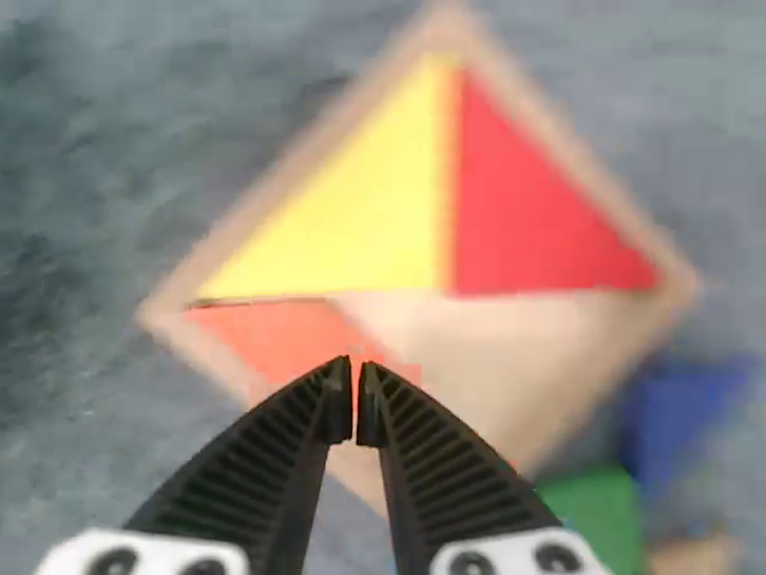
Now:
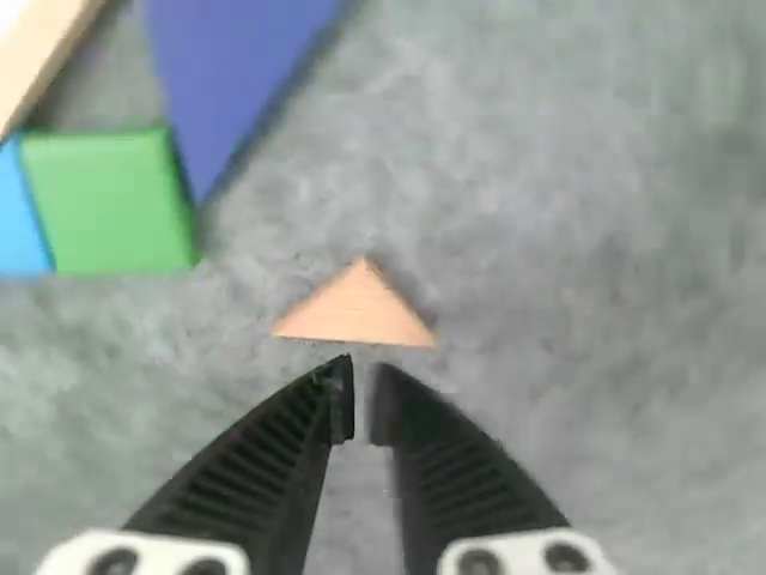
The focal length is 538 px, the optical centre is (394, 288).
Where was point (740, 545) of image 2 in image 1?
out of view
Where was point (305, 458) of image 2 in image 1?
on the gripper
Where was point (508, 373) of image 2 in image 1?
out of view
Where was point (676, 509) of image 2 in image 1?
out of view
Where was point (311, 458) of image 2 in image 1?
on the gripper
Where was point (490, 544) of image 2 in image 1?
on the gripper
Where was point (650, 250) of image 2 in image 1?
out of view
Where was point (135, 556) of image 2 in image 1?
on the gripper
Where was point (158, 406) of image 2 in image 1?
out of view
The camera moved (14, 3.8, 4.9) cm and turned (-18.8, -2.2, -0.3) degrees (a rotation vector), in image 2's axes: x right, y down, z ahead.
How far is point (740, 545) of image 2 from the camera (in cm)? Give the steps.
Match in image 1: out of view, so can't triangulate
Depth by eye ≈ 21.0 cm
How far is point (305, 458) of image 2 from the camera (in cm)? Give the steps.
Match in image 1: it moves with the camera, so can't triangulate
Depth by eye ≈ 9.6 cm
